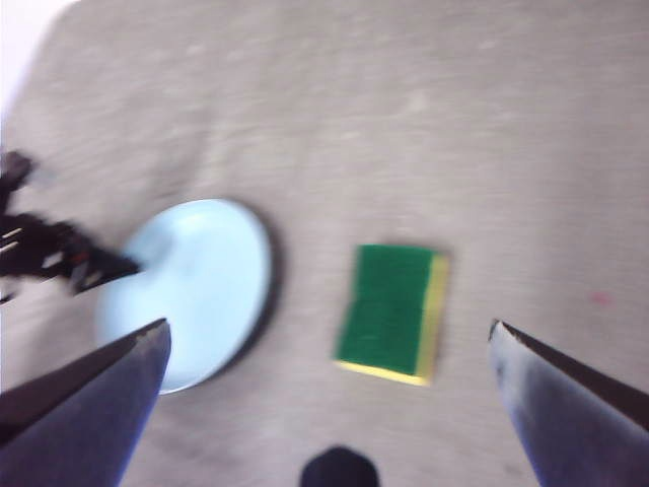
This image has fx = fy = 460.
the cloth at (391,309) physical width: 7.4 cm
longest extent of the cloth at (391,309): 10.6 cm
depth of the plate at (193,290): 47.4 cm
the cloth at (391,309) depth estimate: 35.5 cm
